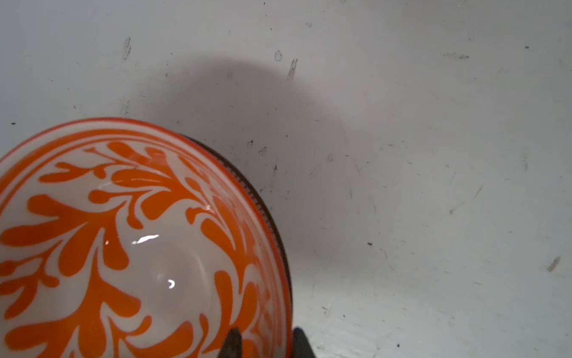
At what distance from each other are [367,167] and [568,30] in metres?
0.118

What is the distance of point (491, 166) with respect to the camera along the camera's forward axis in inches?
6.04

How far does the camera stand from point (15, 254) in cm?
9.4

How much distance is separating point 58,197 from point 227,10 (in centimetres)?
12.5

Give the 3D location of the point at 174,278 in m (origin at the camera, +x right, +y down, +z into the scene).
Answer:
(-0.051, 0.042, 0.127)

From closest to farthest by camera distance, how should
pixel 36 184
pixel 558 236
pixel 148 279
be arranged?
pixel 36 184 → pixel 148 279 → pixel 558 236

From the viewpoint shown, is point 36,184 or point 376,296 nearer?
point 36,184

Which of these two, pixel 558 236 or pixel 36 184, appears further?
pixel 558 236

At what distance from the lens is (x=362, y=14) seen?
15.9cm

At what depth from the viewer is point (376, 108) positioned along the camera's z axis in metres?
0.156

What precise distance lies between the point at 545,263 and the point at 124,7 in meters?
0.260

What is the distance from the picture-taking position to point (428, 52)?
15.7 centimetres

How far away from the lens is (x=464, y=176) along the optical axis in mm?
154

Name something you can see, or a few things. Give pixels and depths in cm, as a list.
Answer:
- orange-patterned bowl (105,281): 11.7 cm

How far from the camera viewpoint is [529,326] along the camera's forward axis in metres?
0.150

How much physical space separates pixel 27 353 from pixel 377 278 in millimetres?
149

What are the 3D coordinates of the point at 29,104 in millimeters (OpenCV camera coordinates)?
(-157, -43, 162)

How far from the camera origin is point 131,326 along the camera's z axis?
11.6 cm
